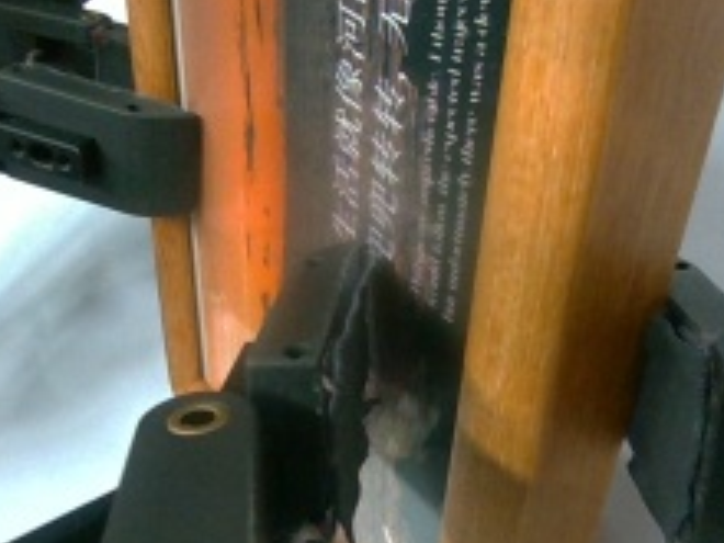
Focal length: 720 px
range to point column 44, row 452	9.6 inches.
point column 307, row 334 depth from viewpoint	3.1 inches.
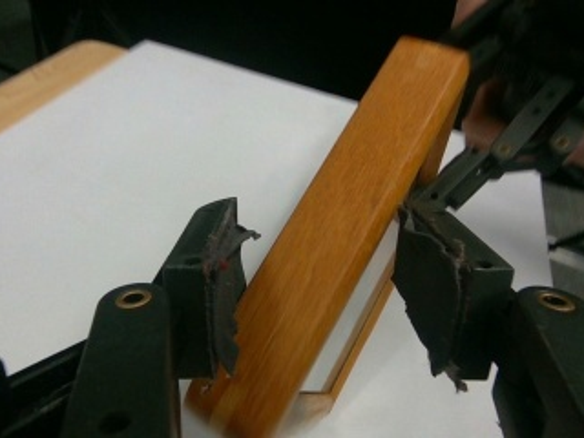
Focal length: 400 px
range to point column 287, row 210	13.5 inches.
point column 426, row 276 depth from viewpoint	3.4 inches.
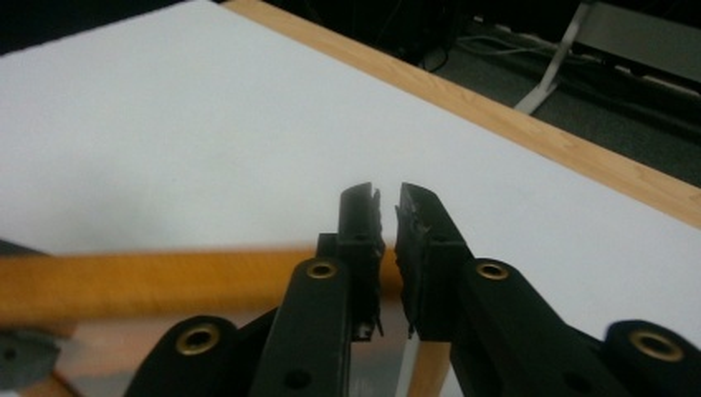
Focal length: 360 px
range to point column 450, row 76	64.8 inches.
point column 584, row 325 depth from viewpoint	9.4 inches.
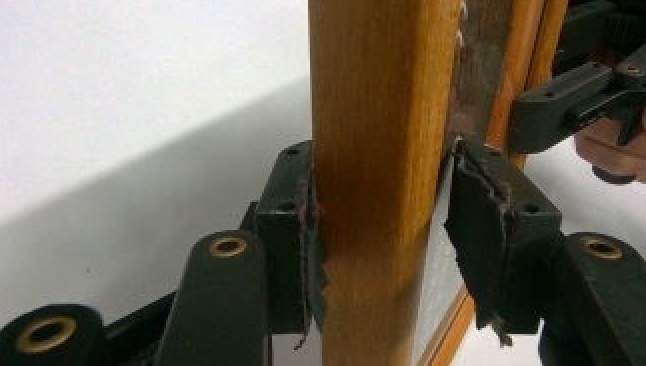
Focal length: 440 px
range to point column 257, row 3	12.3 inches.
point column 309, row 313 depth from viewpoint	3.3 inches.
